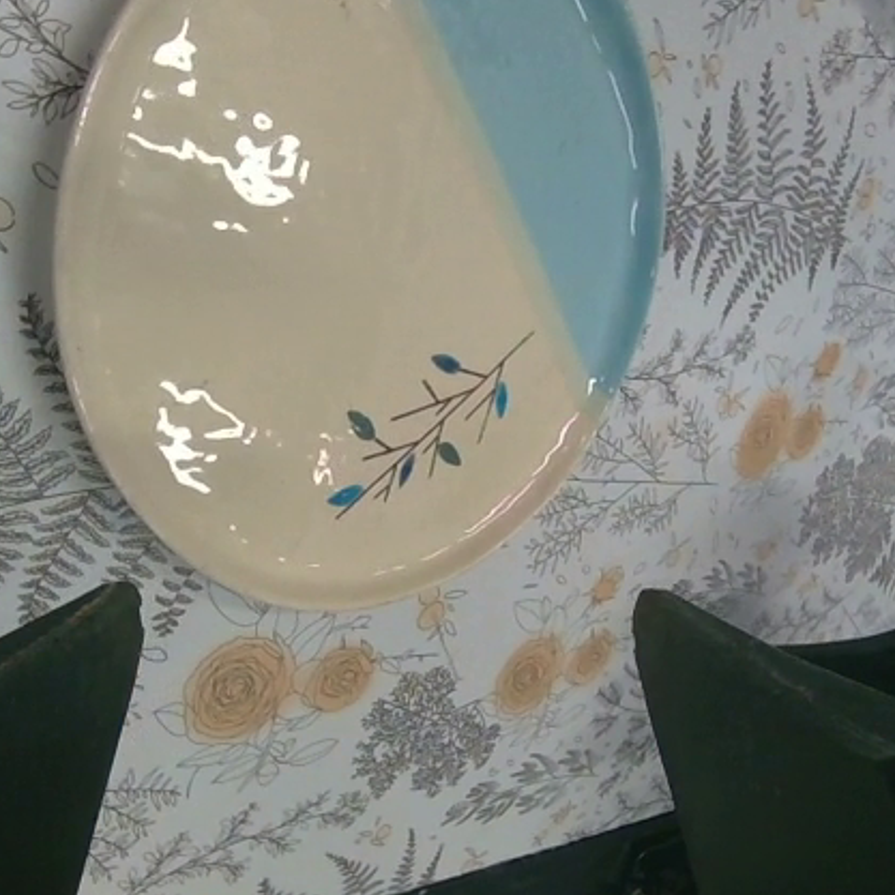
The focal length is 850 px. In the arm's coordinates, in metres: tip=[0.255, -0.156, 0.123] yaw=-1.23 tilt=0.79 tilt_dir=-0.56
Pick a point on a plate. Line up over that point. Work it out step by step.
Plate: at (359, 213)
Going straight down, the gripper lands at: (159, 456)
Error right in the picture: about 0.067 m
Error up in the picture: about 0.056 m
Picture right, in the arm's axes = (cos(yaw), sin(yaw)) = (cos(-1.23), sin(-1.23)) = (0.334, -0.942)
Picture up, in the arm's axes = (-sin(yaw), cos(yaw)) = (0.942, 0.334)
Move = error right * picture right + error up * picture up = 0.067 * (0.334, -0.942) + 0.056 * (0.942, 0.334) = (0.075, -0.044) m
Goal = tip + move = (0.255, -0.156) + (0.075, -0.044) = (0.330, -0.200) m
Length of the move = sqrt(0.075^2 + (-0.044)^2) = 0.087 m
Lined up before moving (within 0.02 m)? 0.087 >= 0.02, so no
